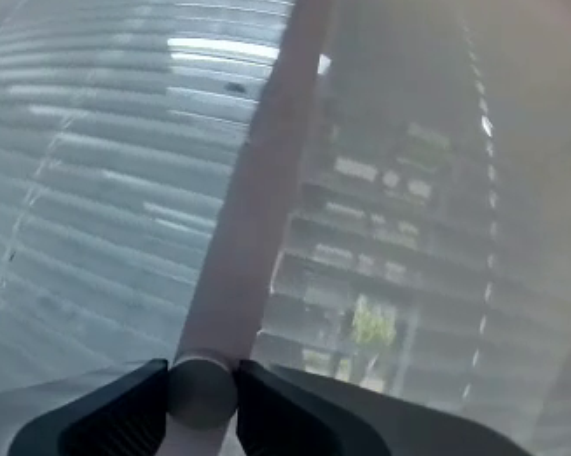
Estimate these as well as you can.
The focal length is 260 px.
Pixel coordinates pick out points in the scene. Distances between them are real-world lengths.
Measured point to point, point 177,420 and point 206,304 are 5.1 cm apart.
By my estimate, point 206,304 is 10.3 cm from the camera.
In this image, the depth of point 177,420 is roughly 8.5 cm.
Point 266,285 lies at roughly 11.1 cm from the camera.
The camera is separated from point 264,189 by 11.9 cm.
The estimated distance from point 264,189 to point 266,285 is 4.3 cm.
